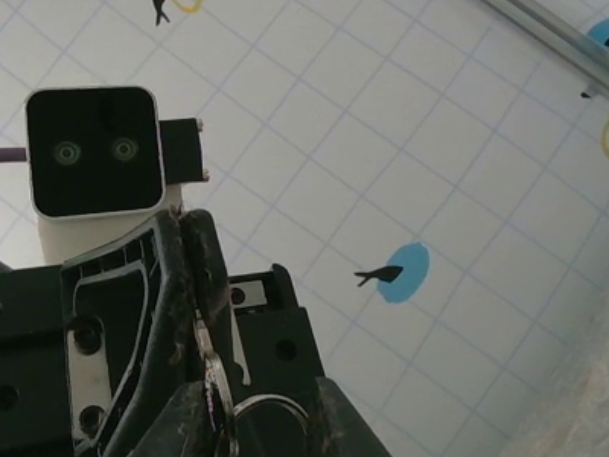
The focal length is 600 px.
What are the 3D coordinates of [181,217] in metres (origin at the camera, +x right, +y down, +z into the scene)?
(-0.022, -0.002, 0.107)

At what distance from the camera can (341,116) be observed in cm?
78.1

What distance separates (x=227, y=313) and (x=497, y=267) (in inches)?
28.62

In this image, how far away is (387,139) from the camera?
0.79 meters

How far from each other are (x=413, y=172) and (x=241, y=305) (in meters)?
0.62

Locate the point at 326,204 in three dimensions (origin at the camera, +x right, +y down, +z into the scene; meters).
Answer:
(0.027, -0.031, 0.766)

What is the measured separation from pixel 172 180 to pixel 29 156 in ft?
0.15

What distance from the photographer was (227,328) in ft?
0.36

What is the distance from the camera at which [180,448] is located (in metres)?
0.07

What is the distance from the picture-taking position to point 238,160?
0.76 metres

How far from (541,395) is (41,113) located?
677mm

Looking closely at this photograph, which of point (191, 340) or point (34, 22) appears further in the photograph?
point (34, 22)

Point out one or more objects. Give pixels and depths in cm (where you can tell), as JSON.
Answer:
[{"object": "small silver key", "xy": [207, 348], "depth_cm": 10.6}, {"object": "key ring", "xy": [261, 399]}]

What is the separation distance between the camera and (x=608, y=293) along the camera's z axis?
72.6 centimetres

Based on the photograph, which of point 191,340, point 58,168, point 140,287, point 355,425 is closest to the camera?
point 355,425

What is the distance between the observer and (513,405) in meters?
0.77

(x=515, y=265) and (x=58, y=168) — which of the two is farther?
(x=515, y=265)

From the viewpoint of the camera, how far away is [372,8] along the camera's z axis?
2.627 feet
